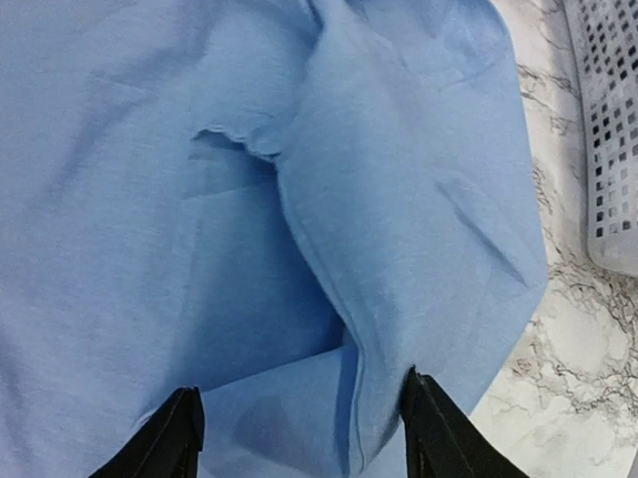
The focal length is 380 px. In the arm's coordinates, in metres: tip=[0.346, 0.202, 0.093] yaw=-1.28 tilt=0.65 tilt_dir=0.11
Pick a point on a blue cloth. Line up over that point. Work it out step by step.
Blue cloth: pixel (238, 171)
Going straight down, the gripper lands at: (269, 354)
Offset right in the picture ≈ -0.016 m
Offset up in the picture ≈ 0.087 m
Picture right, in the arm's axes = (cos(yaw), sin(yaw)) = (cos(-1.28), sin(-1.28)) = (0.287, -0.958)
Picture up, in the arm's axes = (-sin(yaw), cos(yaw)) = (0.958, 0.287)
Move = offset right * picture right + offset up * picture up = -0.016 * (0.287, -0.958) + 0.087 * (0.958, 0.287) = (0.079, 0.040) m
Target = tip + move = (0.346, 0.202) + (0.079, 0.040) = (0.425, 0.242) m
Distance to move = sqrt(0.079^2 + 0.040^2) = 0.089 m
Lined up already (within 0.02 m)? 0.089 >= 0.02, so no
